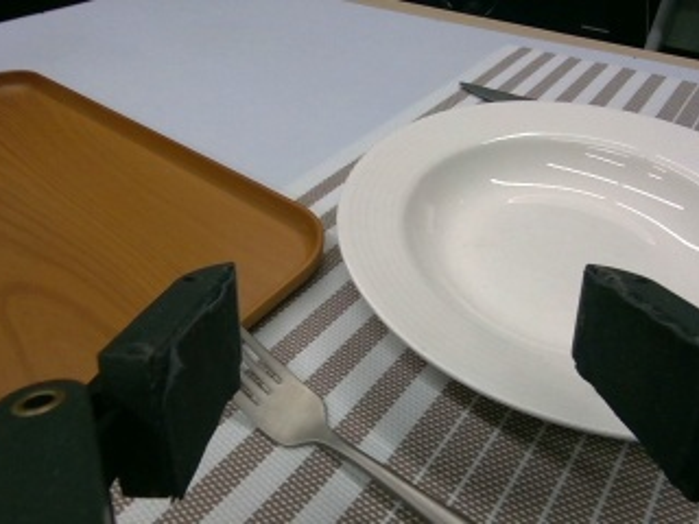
| the fork at x=313, y=420 depth | 17.6 cm. |
| foreground pick, the point at x=68, y=387 vs the point at x=282, y=81 | The point at x=68, y=387. |
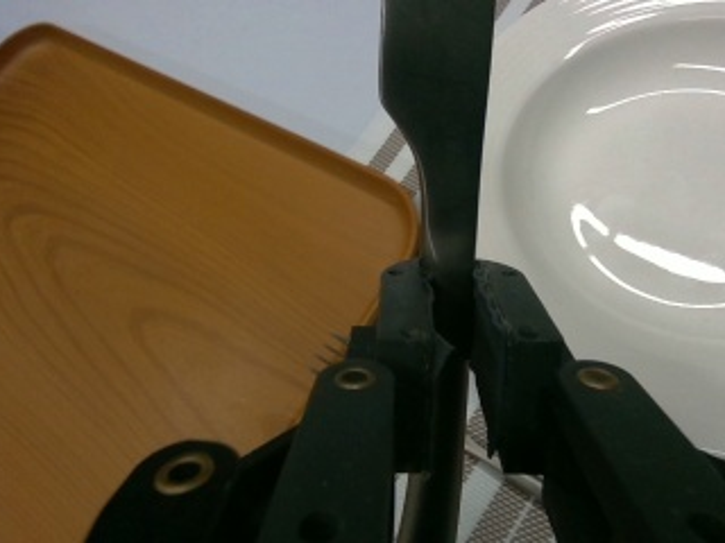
| the plate at x=701, y=204 depth | 19.0 cm. |
| foreground pick, the point at x=3, y=240 vs the point at x=479, y=53 | The point at x=479, y=53. |
